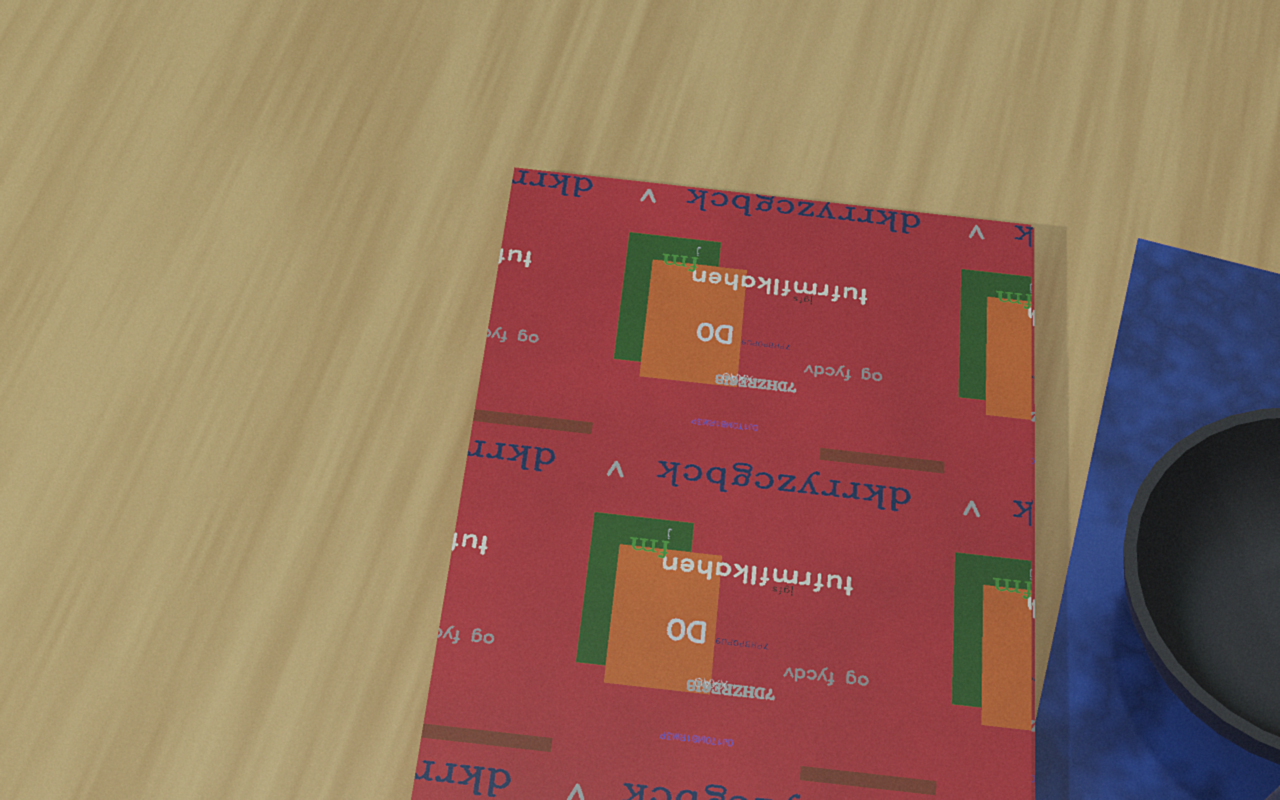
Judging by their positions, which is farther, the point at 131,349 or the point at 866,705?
the point at 131,349

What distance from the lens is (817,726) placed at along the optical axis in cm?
55.6

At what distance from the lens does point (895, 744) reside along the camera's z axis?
55.5cm

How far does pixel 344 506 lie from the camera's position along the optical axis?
23.40 inches

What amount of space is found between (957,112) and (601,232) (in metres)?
0.116

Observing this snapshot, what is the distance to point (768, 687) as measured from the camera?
56.1 centimetres

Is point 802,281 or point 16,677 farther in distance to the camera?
point 802,281

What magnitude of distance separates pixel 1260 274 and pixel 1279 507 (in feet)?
0.271

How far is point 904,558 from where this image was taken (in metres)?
0.584

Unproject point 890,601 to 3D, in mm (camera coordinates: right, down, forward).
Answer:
(60, 48, 576)

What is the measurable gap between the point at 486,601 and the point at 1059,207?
205 millimetres

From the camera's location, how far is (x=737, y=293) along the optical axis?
0.627 m

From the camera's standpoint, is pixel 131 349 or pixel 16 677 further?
pixel 131 349

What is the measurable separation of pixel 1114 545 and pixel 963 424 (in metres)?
0.048

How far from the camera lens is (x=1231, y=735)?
0.542 metres

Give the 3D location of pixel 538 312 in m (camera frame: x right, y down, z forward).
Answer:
(-0.026, -0.022, 0.620)

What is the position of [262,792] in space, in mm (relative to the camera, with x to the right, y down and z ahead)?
(-86, 89, 549)

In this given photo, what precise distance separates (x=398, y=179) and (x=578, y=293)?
0.220 feet

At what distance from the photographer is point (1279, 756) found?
538 mm

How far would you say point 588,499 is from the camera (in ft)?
1.929

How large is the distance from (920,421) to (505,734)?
0.136m
